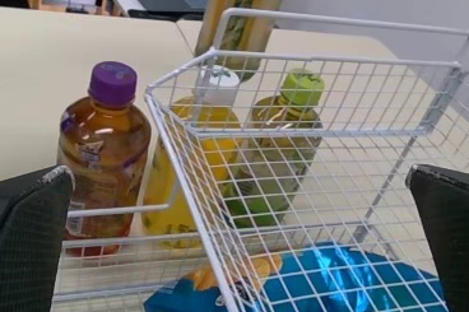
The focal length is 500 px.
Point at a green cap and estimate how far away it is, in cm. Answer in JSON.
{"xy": [303, 87], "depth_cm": 35.4}
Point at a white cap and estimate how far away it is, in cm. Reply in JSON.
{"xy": [224, 84], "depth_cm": 32.2}
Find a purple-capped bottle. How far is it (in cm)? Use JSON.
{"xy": [103, 131], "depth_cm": 31.7}
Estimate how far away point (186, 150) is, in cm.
25.2
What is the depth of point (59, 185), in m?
0.09
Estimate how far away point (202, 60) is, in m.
0.26
